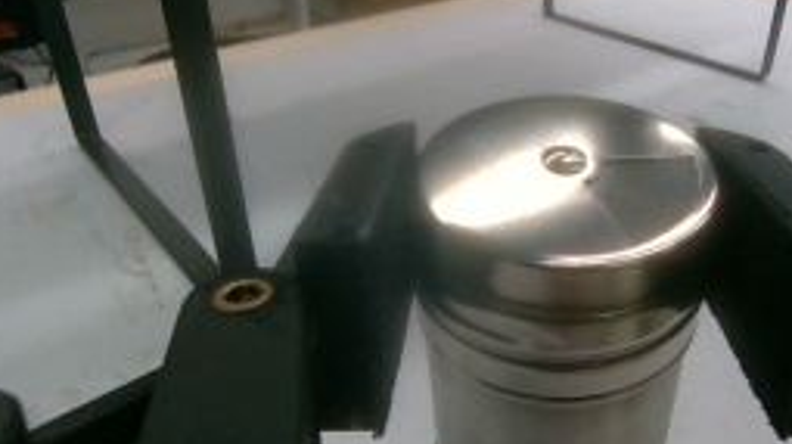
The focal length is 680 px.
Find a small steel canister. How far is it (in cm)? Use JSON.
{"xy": [566, 184], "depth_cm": 7.8}
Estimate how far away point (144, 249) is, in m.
0.27
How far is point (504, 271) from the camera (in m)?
0.07
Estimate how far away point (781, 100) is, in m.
0.42
